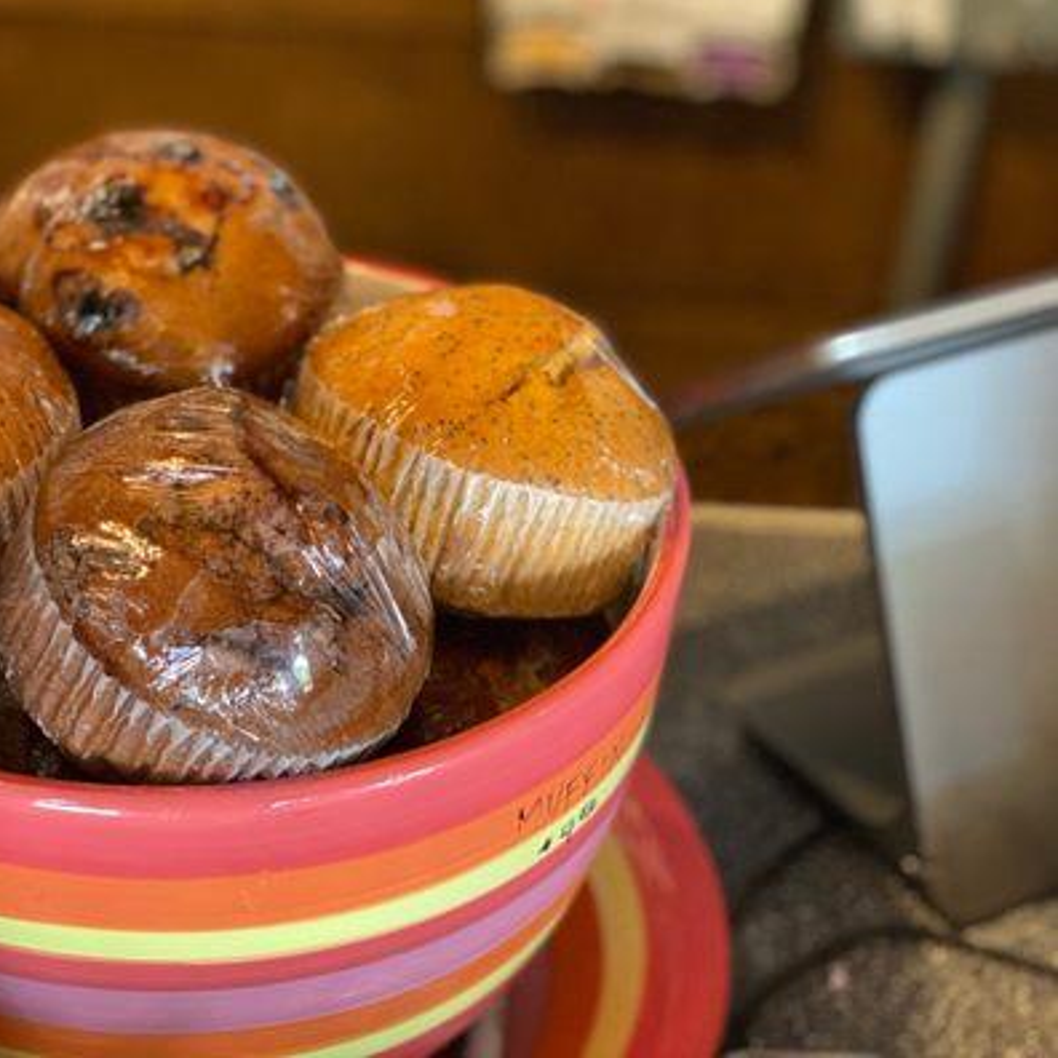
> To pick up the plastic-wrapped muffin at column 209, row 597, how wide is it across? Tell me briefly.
Best guess: 8.6 cm.
